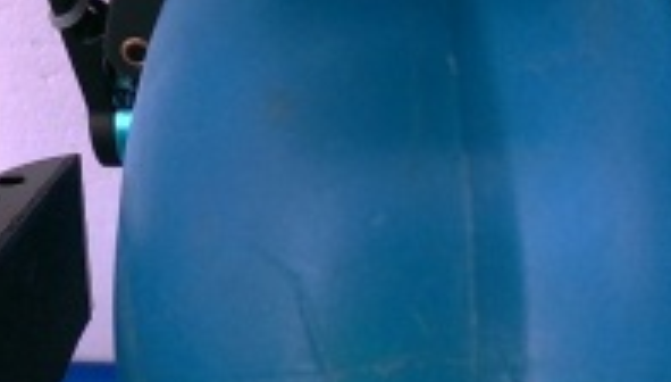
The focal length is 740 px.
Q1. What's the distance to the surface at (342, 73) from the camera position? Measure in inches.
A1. The camera is 2.4 inches from the surface at (342, 73).

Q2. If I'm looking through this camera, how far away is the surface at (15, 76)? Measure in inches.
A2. It's 11.1 inches away.

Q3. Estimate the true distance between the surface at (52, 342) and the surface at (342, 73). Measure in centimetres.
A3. It's about 5.7 centimetres.

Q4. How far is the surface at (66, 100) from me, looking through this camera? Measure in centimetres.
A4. Estimated at 28.8 centimetres.

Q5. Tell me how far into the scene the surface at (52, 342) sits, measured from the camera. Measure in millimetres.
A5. Depth: 93 millimetres.

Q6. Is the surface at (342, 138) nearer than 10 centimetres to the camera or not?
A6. Yes.

